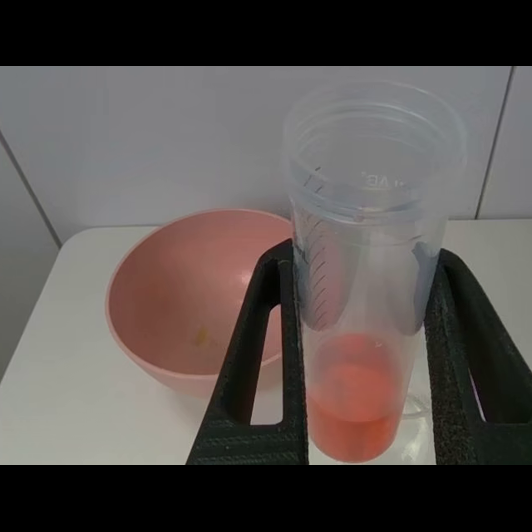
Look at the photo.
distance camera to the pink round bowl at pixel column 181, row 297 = 16.8 inches
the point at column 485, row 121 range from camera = 16.4 inches
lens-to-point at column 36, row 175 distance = 18.8 inches
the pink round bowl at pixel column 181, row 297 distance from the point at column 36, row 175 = 6.8 inches
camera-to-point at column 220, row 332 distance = 16.7 inches
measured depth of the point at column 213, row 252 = 17.0 inches
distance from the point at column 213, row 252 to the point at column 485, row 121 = 9.5 inches
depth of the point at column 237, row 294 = 17.1 inches
